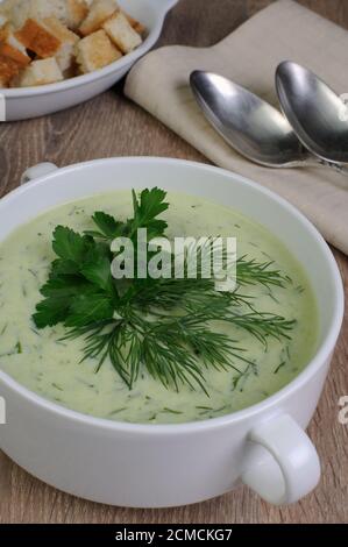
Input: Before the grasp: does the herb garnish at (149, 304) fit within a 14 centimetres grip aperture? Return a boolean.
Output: true
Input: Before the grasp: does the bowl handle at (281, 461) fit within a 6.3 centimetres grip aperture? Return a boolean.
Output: true
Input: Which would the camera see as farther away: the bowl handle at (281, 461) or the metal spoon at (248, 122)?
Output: Ranking the bowl handle at (281, 461) and the metal spoon at (248, 122) by depth, the farther comes out as the metal spoon.
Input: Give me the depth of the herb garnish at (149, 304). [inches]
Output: Looking through the camera, the herb garnish at (149, 304) is about 18.4 inches away.
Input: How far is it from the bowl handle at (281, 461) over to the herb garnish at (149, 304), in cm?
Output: Between the bowl handle at (281, 461) and the herb garnish at (149, 304), the distance is 8.2 centimetres.
